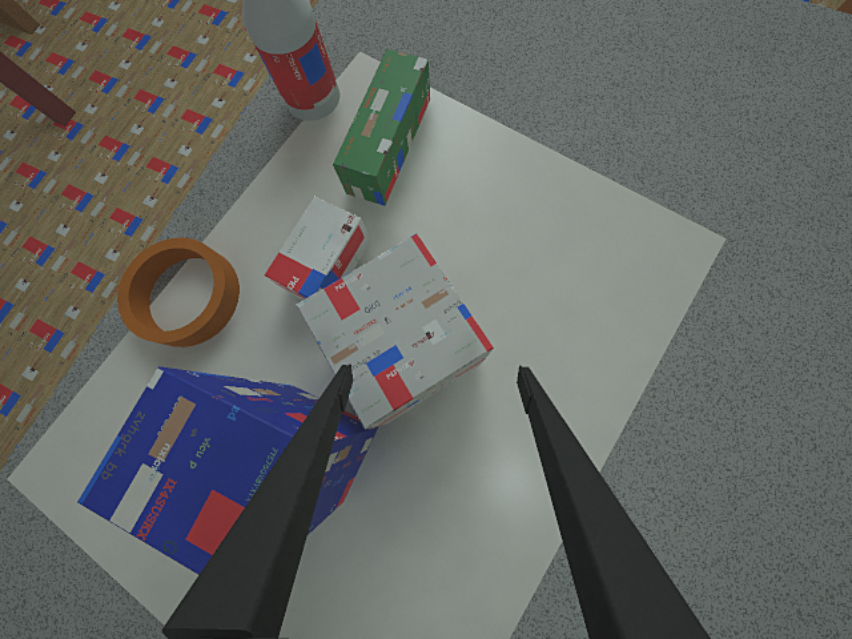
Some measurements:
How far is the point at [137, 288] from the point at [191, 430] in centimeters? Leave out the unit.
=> 24.6
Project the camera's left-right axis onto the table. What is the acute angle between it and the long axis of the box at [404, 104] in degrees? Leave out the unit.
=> 70
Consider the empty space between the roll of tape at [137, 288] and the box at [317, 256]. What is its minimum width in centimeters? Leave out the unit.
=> 4.4
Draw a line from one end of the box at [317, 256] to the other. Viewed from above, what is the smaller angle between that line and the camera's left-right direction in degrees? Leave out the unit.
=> 62
